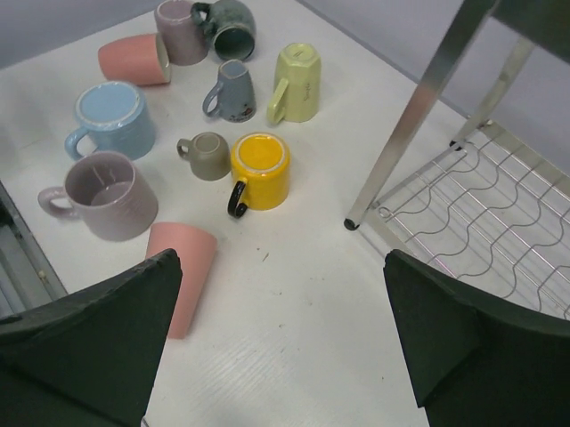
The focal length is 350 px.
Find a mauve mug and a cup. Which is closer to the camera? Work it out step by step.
Mauve mug: pixel (184, 40), depth ≈ 63.6 cm
Cup: pixel (108, 193), depth ≈ 50.5 cm
Depths: 50.5 < 63.6
Closer: cup
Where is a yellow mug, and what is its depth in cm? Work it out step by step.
Location: (260, 155)
Opposite edges: (257, 209), (262, 132)
Size in the image = √((262 - 257)² + (209 - 132)²) = 77 px
Actual size ≈ 11.1 cm
Depth = focal length · actual size / size in the image = 350 · 11.1 / 77 = 50.5 cm
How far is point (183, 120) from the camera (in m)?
0.607
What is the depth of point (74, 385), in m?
0.075
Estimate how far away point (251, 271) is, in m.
0.481
